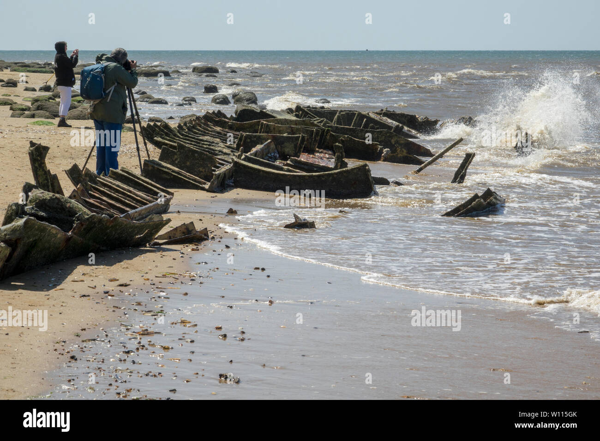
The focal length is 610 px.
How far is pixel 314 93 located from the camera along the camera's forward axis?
140 feet

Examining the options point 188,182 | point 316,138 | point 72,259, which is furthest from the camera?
point 316,138

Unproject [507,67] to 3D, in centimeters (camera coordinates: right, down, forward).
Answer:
(2669, -1969, 7800)

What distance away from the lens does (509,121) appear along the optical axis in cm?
2367

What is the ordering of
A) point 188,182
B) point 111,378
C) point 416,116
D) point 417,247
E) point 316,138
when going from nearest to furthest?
point 111,378, point 417,247, point 188,182, point 316,138, point 416,116

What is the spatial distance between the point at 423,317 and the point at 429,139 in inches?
694

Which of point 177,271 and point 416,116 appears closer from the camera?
point 177,271

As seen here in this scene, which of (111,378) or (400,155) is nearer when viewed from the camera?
(111,378)

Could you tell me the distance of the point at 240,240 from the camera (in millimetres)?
7996

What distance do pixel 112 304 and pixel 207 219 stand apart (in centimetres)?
386

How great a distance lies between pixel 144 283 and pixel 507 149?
56.9ft

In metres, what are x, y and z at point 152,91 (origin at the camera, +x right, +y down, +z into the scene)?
(-9.97, -8.70, 40.88)

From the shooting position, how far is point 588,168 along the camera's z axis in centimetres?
1670

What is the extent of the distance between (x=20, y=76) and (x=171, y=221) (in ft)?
119

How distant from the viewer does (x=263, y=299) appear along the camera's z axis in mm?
5777

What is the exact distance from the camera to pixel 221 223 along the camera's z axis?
8.85 metres

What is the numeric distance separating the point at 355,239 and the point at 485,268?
190cm

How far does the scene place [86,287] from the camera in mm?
5547

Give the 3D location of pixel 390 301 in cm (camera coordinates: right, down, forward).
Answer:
(90, 80, 600)

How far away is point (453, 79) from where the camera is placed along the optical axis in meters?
56.0

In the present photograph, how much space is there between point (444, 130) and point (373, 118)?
4913 millimetres

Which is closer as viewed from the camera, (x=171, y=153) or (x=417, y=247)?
(x=417, y=247)

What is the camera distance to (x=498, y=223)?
9992mm
